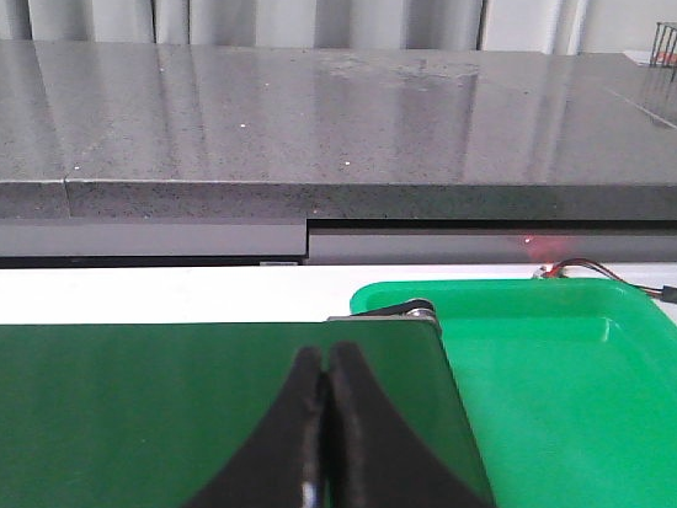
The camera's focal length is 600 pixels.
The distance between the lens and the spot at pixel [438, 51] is 1102 millimetres.
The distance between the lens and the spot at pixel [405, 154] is 640 millimetres.
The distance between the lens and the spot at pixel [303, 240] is 603 millimetres.
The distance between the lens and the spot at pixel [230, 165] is 593 millimetres.
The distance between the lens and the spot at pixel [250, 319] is 530 millimetres.
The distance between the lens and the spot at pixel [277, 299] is 559 millimetres.
